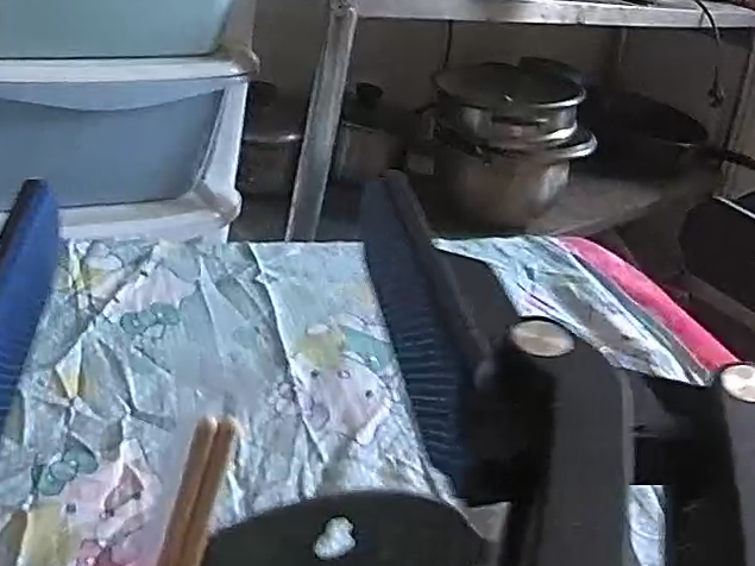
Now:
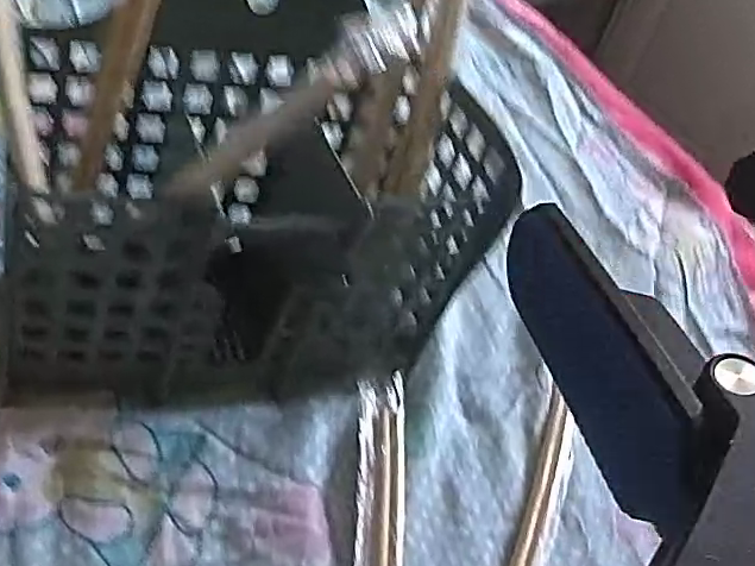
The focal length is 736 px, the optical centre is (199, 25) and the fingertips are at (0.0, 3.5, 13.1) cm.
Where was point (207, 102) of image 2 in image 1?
out of view
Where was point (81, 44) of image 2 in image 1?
out of view
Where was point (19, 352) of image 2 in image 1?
out of view
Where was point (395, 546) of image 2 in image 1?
out of view
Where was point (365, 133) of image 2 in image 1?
out of view
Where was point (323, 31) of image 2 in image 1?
[411, 557]
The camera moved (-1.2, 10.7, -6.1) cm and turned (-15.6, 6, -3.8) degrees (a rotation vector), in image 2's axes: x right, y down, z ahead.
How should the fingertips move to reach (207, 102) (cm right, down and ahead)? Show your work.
In image 1: out of view, so can't triangulate
Estimated depth ≈ 27.8 cm
Right of the camera = (x − centre x) × depth / focal length = (207 − 199) × 27.8 / 736 = 0.3 cm
Down from the camera = (y − centre y) × depth / focal length = (102 − 25) × 27.8 / 736 = 2.9 cm
Offset = (right, down, depth) − fingertips = (0.3, 2.9, 27.8) − (0.0, 3.5, 13.1) = (0.3, -0.6, 14.7) cm
Between the fingers? no
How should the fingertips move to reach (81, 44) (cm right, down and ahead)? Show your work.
In image 1: out of view, so can't triangulate
Estimated depth ≈ 25.7 cm
Right of the camera = (x − centre x) × depth / focal length = (81 − 199) × 25.7 / 736 = -4.1 cm
Down from the camera = (y − centre y) × depth / focal length = (44 − 25) × 25.7 / 736 = 0.7 cm
Offset = (right, down, depth) − fingertips = (-4.1, 0.7, 25.7) − (0.0, 3.5, 13.1) = (-4.1, -2.8, 12.6) cm
Between the fingers? no
